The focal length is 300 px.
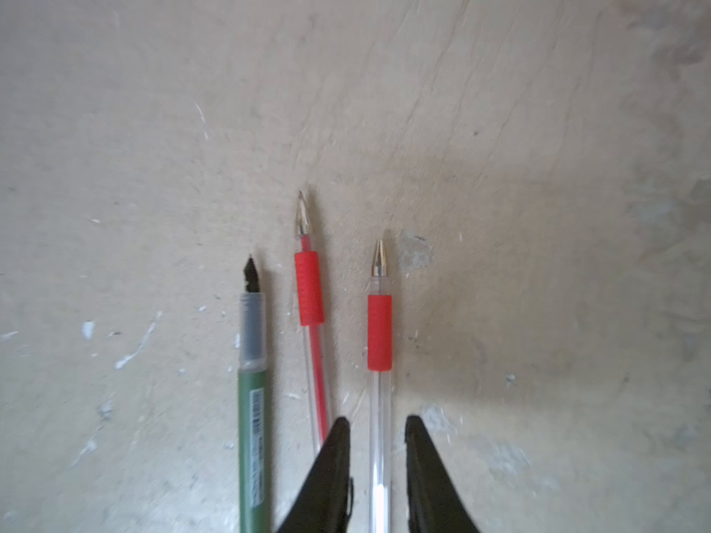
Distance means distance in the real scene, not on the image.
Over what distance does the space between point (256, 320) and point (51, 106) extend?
0.143m

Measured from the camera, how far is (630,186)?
128 millimetres

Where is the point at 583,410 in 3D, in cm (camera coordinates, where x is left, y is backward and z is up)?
(-9.8, -12.3, -5.8)

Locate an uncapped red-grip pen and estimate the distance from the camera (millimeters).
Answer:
[379,332], 123 millimeters

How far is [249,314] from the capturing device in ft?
0.422

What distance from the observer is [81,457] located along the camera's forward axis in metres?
0.140

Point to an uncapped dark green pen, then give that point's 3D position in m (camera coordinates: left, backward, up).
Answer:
(251, 415), at (0.042, -0.124, -0.056)

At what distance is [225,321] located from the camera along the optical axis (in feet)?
0.456

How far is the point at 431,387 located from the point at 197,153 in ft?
0.484

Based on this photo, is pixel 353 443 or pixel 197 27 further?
pixel 197 27

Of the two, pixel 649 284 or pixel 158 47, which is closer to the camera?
pixel 649 284

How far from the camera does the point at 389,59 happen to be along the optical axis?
0.142m

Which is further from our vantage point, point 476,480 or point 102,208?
point 102,208

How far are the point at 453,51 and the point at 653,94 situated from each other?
9.5cm

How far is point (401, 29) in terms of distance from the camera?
0.143 meters

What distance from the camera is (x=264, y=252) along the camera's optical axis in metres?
0.140

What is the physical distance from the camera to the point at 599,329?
4.92 inches

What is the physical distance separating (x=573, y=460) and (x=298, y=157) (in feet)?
0.571

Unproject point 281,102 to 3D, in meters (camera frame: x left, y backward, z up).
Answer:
(0.035, -0.145, 0.073)
